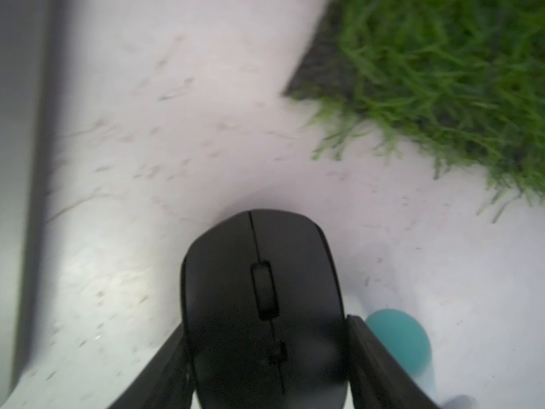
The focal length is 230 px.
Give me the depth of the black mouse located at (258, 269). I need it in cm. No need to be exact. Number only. 8
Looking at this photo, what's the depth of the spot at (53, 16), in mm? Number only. 61
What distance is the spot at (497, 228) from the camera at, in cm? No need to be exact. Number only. 13
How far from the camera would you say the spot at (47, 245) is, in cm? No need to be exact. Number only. 8
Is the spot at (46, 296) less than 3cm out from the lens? no
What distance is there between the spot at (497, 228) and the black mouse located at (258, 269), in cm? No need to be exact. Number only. 14
